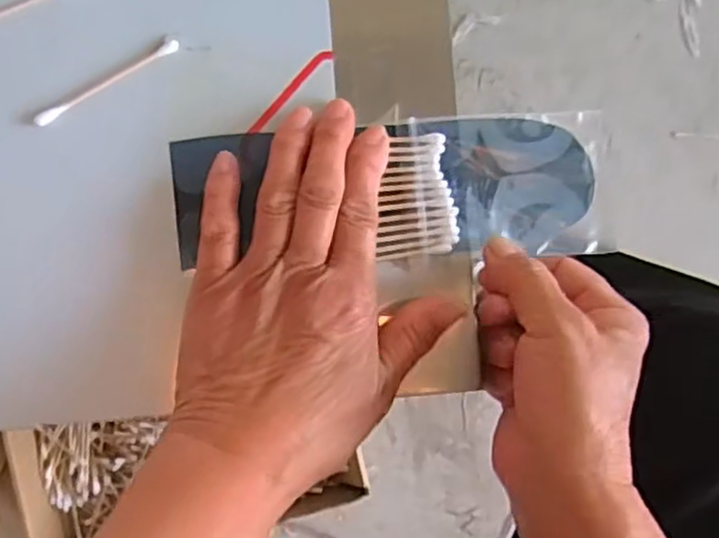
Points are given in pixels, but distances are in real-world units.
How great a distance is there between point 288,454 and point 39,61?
205 mm

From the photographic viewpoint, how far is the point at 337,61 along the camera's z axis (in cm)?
33.5

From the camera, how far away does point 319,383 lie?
0.942 feet

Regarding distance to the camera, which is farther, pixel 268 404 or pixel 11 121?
pixel 11 121

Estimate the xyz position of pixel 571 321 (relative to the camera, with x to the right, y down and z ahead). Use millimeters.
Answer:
(85, 21, 293)

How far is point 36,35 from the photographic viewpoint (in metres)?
0.32

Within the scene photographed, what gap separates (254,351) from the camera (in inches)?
11.40

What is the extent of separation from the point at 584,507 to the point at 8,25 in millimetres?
314

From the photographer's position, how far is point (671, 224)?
83.8 centimetres

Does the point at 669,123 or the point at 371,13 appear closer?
the point at 371,13

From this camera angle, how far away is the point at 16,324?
1.039 feet

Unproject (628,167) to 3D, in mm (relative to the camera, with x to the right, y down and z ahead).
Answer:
(312, -118, 849)

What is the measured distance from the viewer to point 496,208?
0.34m

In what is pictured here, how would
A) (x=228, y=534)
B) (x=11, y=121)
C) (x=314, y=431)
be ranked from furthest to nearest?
(x=11, y=121) → (x=314, y=431) → (x=228, y=534)

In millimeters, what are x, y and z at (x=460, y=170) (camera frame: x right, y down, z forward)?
(46, -46, 335)

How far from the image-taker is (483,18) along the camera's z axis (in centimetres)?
83.9

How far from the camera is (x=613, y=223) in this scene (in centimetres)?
85.5

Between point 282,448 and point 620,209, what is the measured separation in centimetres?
68.1

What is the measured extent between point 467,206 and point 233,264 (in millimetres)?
110

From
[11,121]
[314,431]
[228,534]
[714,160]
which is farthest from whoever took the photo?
[714,160]

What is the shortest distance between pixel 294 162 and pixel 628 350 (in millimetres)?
160

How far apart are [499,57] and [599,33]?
0.13 m

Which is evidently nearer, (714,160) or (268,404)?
(268,404)
